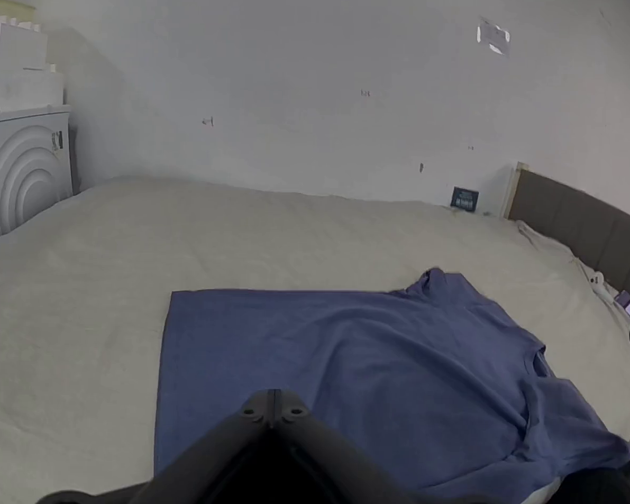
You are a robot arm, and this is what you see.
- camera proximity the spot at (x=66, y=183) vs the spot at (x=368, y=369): spot at (x=368, y=369)
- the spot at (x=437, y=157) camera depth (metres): 1.36
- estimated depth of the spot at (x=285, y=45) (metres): 1.04
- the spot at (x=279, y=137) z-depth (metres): 1.20
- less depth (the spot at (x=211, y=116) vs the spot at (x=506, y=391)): spot at (x=506, y=391)
